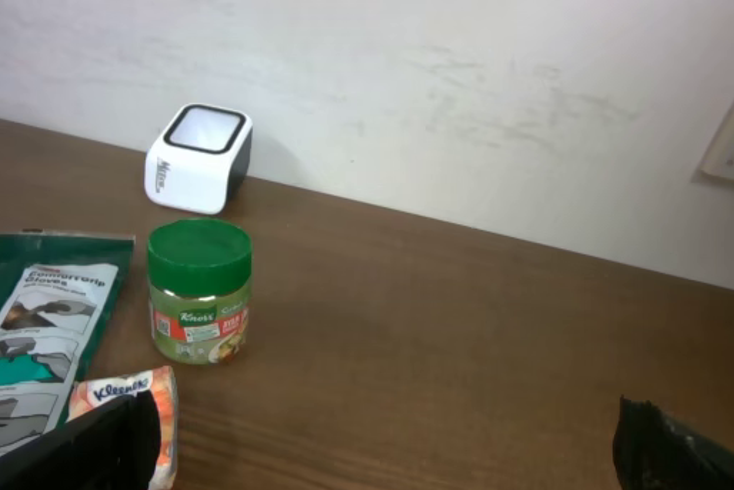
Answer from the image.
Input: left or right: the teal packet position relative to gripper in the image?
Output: Left.
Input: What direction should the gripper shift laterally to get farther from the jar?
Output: Right.
